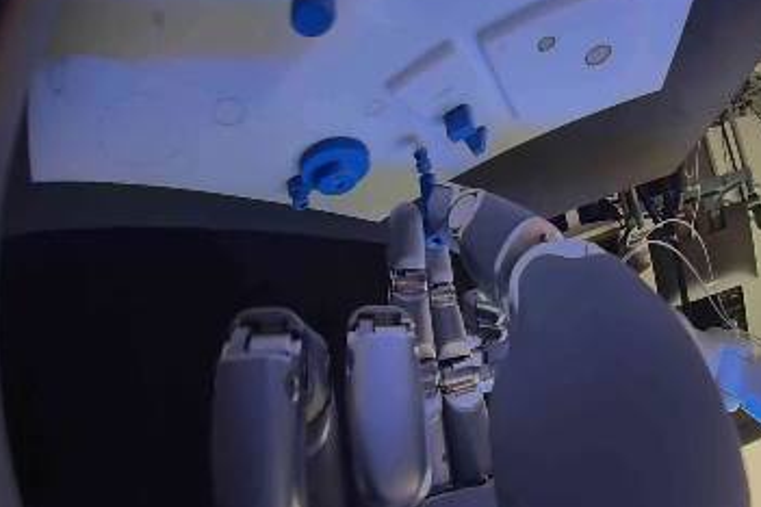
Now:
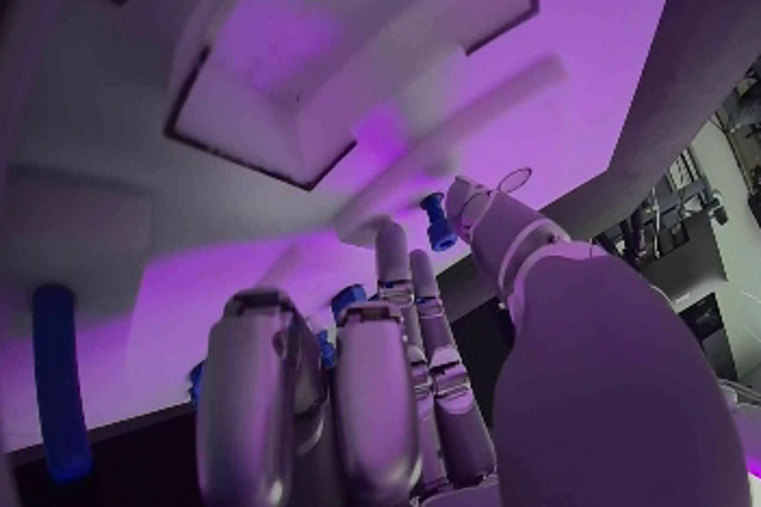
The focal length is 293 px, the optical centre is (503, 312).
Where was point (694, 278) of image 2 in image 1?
[725, 267]
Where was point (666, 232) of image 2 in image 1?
[704, 214]
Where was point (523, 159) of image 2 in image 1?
[606, 40]
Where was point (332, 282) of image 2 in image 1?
[454, 92]
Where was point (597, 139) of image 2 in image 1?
[656, 51]
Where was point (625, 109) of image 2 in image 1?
[678, 31]
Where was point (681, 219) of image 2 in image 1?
[721, 207]
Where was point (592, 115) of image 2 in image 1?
[655, 26]
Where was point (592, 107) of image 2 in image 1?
[656, 18]
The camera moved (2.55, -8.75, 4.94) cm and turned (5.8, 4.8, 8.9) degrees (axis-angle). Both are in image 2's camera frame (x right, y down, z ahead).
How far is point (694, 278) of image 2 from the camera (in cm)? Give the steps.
In image 1: (725, 267)
Lens distortion: too large to triangulate
Estimated depth ≈ 134.8 cm
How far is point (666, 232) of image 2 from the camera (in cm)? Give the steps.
In image 1: (704, 214)
Lens distortion: too large to triangulate
Estimated depth ≈ 138.7 cm
